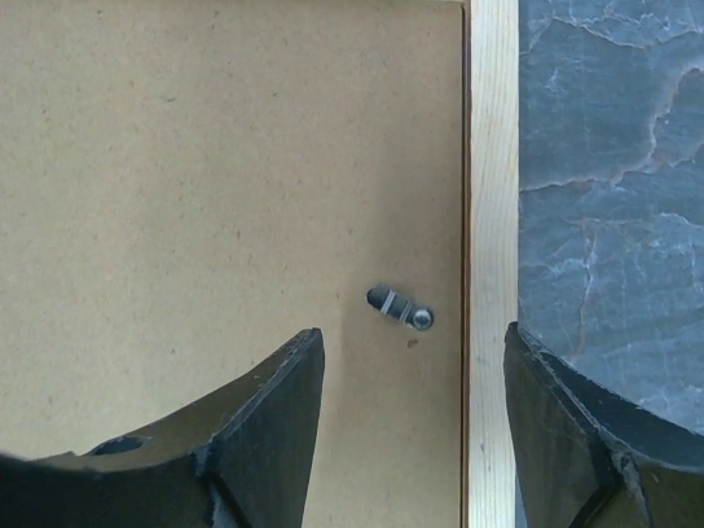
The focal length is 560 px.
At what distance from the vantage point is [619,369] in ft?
0.602

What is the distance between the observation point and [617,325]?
7.23 inches

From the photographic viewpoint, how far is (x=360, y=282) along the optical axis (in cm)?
18.6

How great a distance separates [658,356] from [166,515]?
0.580 ft

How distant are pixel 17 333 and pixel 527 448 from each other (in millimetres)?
161

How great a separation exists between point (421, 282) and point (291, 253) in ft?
0.143

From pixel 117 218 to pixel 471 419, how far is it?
0.131 m

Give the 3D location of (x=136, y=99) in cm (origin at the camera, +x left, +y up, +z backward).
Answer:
(6.7, 5.2, -18.8)

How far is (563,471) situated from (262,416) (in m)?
0.049

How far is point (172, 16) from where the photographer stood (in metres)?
0.188

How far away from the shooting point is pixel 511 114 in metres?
0.180

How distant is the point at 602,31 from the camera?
7.28 inches

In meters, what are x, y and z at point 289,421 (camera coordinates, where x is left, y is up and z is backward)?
(0.012, -0.030, -0.109)

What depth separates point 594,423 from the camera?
0.260ft

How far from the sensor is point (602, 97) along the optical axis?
0.605 feet

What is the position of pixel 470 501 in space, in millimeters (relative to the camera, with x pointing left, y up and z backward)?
(-39, -78, -177)

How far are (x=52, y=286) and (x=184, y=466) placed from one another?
14.6 centimetres

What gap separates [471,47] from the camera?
0.583 ft
